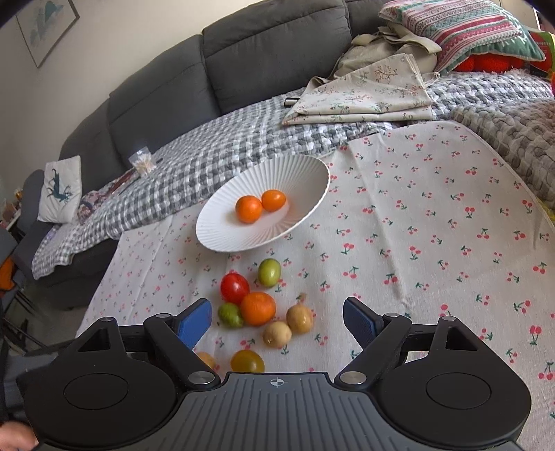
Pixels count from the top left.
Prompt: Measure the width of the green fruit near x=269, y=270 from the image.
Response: 0.026 metres

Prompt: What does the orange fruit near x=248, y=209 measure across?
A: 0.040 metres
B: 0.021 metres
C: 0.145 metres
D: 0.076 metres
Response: A: 0.040 metres

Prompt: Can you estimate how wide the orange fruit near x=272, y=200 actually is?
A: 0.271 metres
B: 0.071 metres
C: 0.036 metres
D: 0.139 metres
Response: C: 0.036 metres

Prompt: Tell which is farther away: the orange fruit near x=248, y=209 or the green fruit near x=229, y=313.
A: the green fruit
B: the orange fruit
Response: B: the orange fruit

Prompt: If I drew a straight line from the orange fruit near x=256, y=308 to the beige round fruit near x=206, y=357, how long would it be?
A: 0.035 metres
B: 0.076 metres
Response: B: 0.076 metres

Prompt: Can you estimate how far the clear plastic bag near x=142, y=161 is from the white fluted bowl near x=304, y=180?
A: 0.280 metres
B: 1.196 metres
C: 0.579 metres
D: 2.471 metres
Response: C: 0.579 metres

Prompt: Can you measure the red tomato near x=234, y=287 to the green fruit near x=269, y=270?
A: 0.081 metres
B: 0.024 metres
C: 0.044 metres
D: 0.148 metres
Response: C: 0.044 metres

